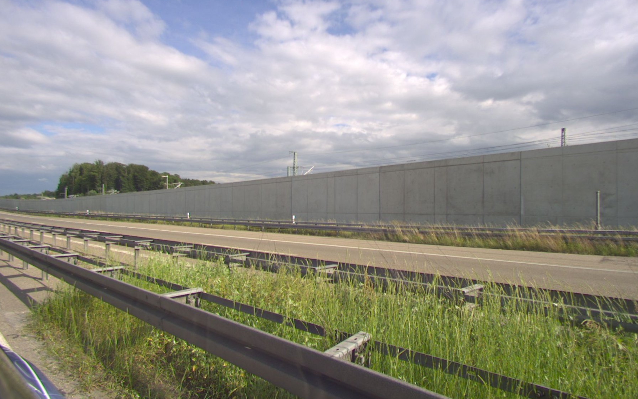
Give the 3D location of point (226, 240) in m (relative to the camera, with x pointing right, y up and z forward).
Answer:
(-5.00, -2.17, 19.21)

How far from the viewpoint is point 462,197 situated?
23.9 meters

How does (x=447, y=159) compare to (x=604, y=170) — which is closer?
(x=604, y=170)

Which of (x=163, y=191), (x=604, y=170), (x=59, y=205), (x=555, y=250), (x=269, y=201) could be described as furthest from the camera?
(x=59, y=205)

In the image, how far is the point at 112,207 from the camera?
61.4 meters

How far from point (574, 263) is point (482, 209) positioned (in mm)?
12605

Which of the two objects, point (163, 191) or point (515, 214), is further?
point (163, 191)

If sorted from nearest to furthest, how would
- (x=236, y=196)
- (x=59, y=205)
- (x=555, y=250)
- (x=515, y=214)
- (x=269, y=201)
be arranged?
(x=555, y=250)
(x=515, y=214)
(x=269, y=201)
(x=236, y=196)
(x=59, y=205)

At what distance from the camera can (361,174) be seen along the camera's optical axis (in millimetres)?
29447

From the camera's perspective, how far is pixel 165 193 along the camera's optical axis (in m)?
51.0

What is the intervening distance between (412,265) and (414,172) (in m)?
17.1

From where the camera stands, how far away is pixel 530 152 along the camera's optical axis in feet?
70.1

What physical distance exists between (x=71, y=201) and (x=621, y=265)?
84.6 meters

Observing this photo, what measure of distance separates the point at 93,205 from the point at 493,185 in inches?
2690

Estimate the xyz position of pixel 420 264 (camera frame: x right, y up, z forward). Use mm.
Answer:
(2978, -1852, 10485)

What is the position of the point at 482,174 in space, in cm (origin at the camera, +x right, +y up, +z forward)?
(1065, 155, 2314)

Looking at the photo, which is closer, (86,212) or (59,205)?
(86,212)

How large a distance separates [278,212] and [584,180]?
25065 millimetres

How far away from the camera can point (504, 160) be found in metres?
22.3

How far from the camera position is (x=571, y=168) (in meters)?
20.0

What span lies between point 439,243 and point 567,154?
9.18 metres

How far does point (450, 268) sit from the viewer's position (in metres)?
9.80

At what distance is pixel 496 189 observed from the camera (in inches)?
888
